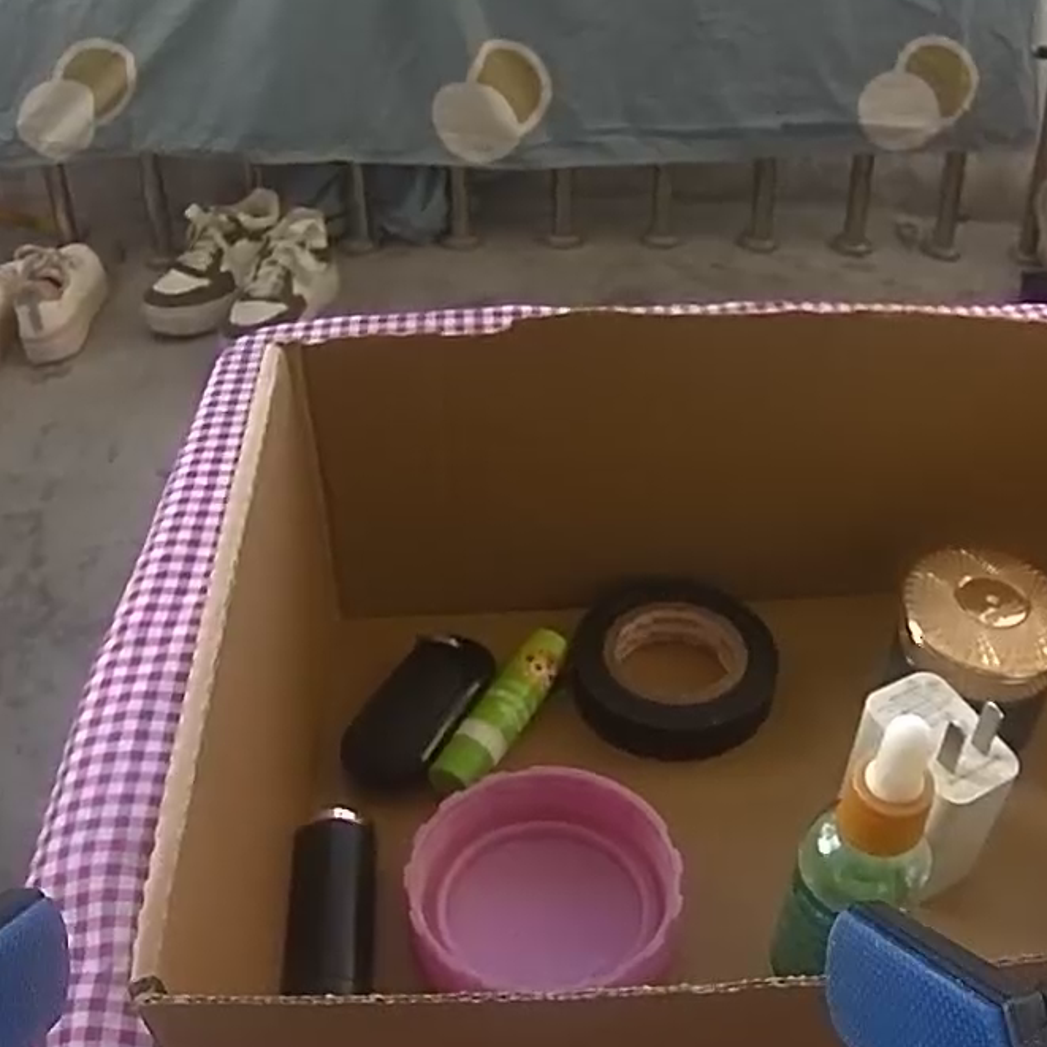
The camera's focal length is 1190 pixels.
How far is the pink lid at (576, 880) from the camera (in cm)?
31.4
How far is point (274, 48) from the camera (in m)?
1.385
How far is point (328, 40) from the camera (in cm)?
137.5
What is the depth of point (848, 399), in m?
0.339
